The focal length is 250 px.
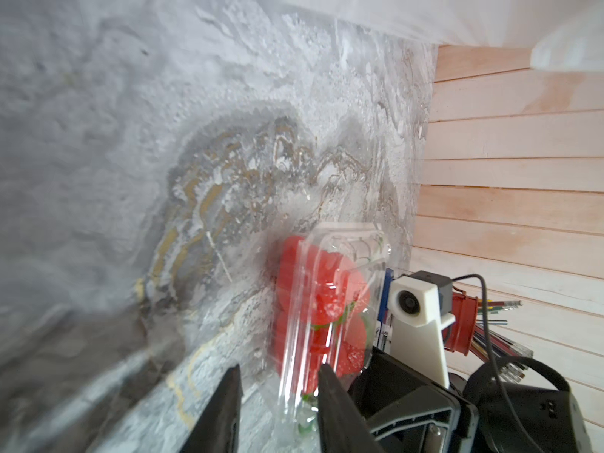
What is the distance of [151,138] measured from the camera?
7.3 cm

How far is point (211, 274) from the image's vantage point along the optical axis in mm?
100

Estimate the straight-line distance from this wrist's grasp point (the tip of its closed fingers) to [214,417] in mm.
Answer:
32

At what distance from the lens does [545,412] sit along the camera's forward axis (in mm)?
209

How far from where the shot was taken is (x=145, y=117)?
0.071m

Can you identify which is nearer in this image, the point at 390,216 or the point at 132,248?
the point at 132,248

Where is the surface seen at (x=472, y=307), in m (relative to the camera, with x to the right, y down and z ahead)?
(0.268, 0.122, 0.429)

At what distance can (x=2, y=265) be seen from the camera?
49mm

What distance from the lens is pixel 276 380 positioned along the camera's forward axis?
0.154 meters

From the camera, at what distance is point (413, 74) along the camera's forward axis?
1.073 ft

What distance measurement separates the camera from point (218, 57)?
90 millimetres

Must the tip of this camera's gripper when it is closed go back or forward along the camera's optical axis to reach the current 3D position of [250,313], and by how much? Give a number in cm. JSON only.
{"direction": "forward", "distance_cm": 3.1}

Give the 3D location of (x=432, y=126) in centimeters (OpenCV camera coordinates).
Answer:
(25.9, -18.7, 54.1)

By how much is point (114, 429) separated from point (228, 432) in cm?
3.9

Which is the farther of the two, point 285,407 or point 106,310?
point 285,407

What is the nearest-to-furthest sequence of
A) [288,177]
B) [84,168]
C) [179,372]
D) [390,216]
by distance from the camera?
[84,168]
[179,372]
[288,177]
[390,216]

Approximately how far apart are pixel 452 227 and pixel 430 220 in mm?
43

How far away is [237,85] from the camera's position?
0.324 ft

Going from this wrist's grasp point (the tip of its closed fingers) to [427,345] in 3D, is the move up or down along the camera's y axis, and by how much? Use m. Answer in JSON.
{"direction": "down", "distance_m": 0.041}

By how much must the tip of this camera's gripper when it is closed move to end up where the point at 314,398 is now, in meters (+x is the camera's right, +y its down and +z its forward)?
(0.015, 0.043, 0.055)

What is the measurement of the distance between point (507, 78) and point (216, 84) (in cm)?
56.5

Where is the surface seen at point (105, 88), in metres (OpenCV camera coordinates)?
(-0.051, -0.033, 0.062)

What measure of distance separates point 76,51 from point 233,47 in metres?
0.053

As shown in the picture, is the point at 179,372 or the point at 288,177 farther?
the point at 288,177

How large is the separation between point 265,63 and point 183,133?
2.04 inches

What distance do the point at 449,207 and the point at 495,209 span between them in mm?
75

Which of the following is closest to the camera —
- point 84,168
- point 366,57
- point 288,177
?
point 84,168
